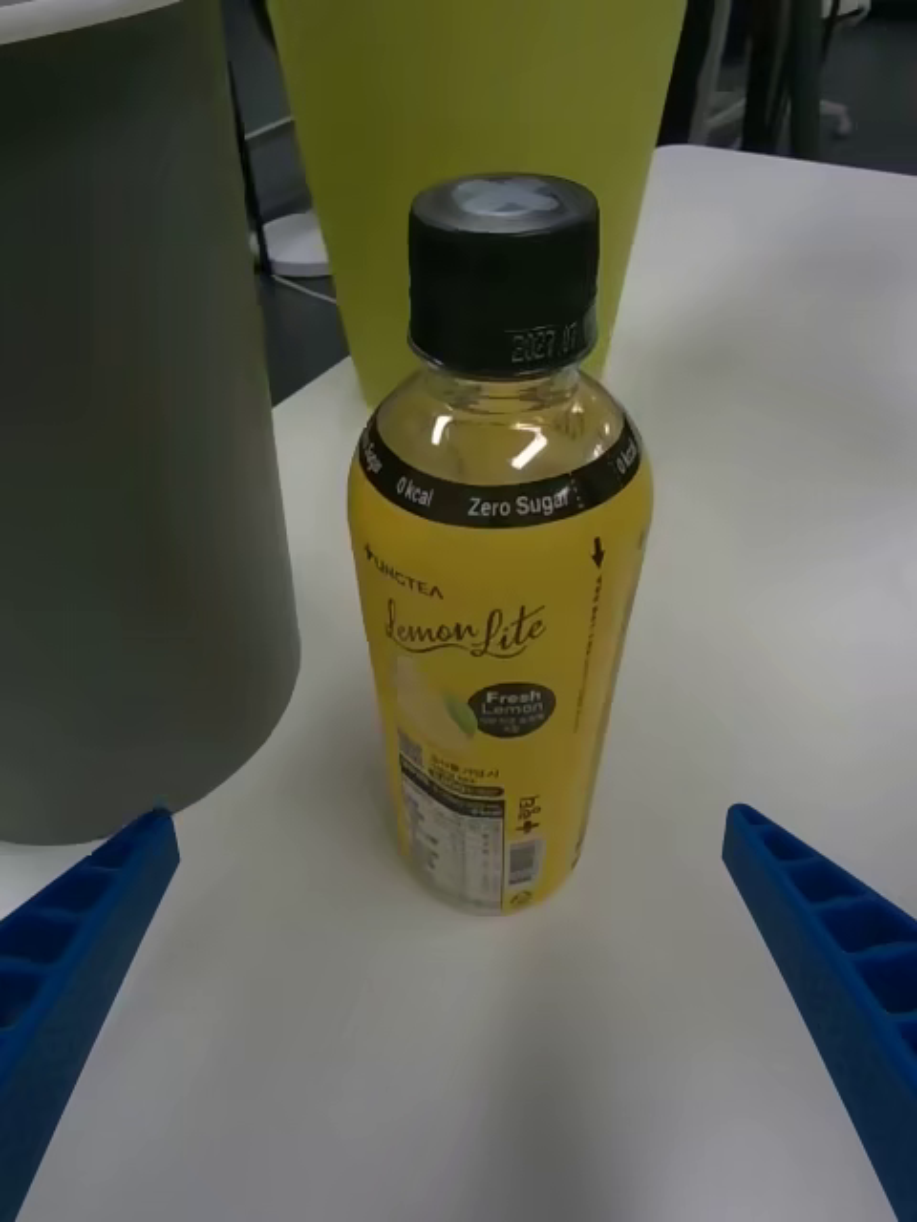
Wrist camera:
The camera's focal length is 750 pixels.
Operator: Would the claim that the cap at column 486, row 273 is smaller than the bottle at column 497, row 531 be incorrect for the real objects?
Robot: No
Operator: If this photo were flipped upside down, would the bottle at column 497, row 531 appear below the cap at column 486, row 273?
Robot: No
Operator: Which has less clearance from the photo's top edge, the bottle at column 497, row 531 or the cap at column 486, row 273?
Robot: The cap
